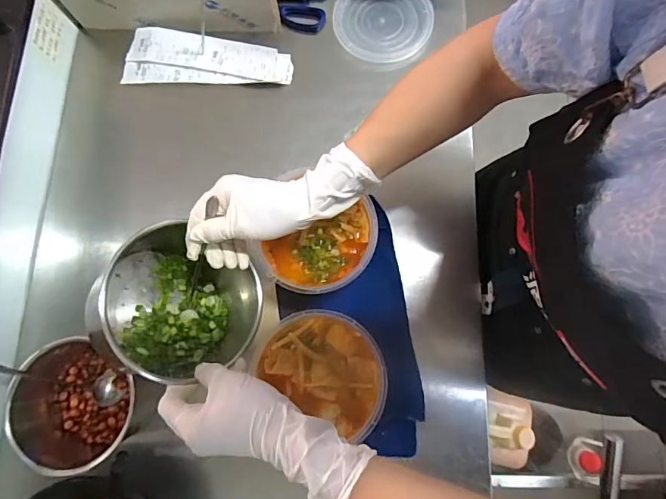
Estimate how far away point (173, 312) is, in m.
0.455
